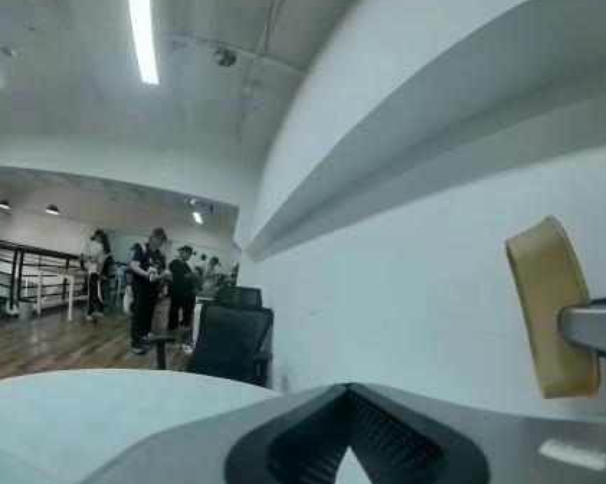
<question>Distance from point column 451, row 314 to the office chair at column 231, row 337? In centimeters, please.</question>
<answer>Straight line: 138.0 centimeters.</answer>
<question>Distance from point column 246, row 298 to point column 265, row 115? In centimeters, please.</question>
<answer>Straight line: 222.9 centimeters.</answer>
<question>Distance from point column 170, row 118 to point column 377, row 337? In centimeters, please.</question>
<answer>Straight line: 373.4 centimeters.</answer>
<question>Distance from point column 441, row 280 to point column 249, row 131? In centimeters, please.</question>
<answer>Straight line: 318.8 centimeters.</answer>
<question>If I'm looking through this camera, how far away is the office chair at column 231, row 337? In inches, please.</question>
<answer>Approximately 53.4 inches.</answer>
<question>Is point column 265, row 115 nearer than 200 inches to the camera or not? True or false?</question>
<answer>True</answer>
